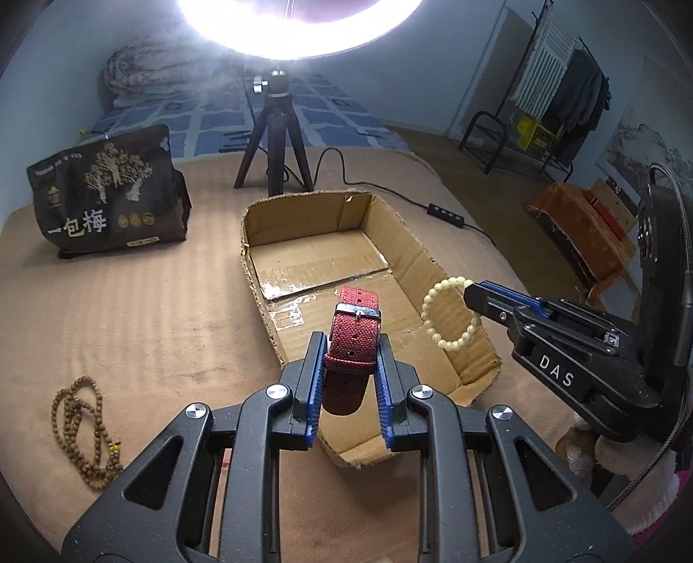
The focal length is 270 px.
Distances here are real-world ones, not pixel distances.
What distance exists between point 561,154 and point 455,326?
100.02 inches

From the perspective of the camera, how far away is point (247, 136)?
19.92 inches

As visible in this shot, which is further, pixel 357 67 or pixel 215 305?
pixel 357 67

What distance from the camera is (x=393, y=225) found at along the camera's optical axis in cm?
30.7

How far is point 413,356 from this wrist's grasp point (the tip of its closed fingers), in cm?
14.8

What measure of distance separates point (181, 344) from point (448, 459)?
245 mm

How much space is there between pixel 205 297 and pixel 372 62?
1.66 m

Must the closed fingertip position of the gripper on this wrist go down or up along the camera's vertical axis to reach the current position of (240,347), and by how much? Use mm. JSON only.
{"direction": "down", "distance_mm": 33}

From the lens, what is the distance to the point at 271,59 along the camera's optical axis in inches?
7.88

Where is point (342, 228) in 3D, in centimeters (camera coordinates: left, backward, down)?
(0.7, -34.6, -5.9)

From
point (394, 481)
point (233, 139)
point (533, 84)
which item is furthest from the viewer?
point (533, 84)

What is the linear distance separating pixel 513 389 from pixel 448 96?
2018 mm

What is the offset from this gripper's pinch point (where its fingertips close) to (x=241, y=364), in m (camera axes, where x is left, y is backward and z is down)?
(0.095, -0.087, 0.047)

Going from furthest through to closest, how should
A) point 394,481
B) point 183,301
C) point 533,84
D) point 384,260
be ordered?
1. point 533,84
2. point 384,260
3. point 183,301
4. point 394,481

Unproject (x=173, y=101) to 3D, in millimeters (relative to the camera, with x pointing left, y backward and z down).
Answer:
(573, -600, -566)

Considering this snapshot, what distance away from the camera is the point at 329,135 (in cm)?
57.9

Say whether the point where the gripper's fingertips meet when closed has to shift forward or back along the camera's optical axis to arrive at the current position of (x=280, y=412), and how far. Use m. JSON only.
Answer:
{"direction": "back", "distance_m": 0.060}

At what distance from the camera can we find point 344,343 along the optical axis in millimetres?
100

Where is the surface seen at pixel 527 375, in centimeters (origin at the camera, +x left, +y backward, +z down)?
(-23.6, -27.5, 13.4)

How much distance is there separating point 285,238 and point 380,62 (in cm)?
158.2

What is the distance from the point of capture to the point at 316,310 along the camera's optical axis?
0.873 ft

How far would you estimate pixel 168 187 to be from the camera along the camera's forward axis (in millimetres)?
229

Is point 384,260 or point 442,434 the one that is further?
point 384,260

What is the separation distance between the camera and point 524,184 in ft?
5.69

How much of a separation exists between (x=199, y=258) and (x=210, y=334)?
0.10 meters

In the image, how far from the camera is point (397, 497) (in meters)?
0.17

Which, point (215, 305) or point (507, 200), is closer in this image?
point (215, 305)
